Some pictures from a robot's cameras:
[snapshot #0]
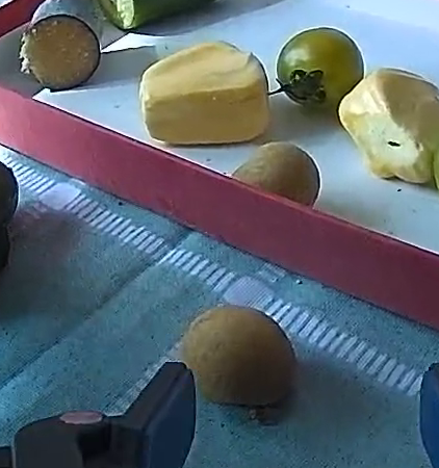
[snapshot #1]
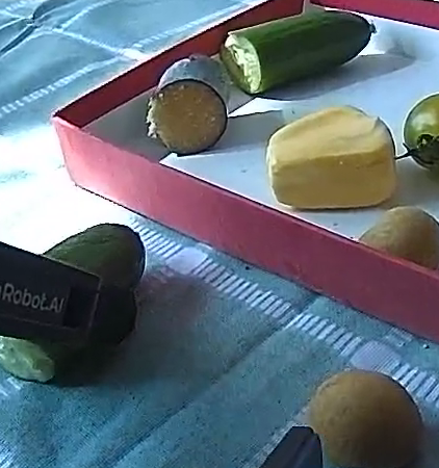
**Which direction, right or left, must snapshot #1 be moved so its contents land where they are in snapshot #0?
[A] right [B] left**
B

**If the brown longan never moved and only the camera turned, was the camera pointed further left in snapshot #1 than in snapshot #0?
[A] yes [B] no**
A

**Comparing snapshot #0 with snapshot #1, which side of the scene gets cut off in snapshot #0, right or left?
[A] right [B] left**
B

